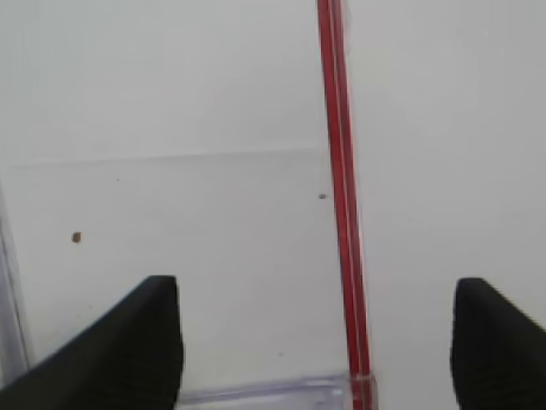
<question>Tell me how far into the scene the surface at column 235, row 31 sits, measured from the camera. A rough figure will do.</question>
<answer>25 centimeters</answer>
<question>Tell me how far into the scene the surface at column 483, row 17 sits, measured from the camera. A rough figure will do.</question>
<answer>25 centimeters</answer>
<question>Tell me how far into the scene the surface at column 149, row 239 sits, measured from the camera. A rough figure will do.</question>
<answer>28 centimeters</answer>
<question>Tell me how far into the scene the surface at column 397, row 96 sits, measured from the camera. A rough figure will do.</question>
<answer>26 centimeters</answer>
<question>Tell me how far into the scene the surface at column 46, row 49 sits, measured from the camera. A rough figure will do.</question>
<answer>26 centimeters</answer>
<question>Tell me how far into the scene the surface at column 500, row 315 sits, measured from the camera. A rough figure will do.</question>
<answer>10 centimeters</answer>
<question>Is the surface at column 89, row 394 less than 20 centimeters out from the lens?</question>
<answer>Yep</answer>
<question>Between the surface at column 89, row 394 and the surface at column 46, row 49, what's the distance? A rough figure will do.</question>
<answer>21 centimeters</answer>
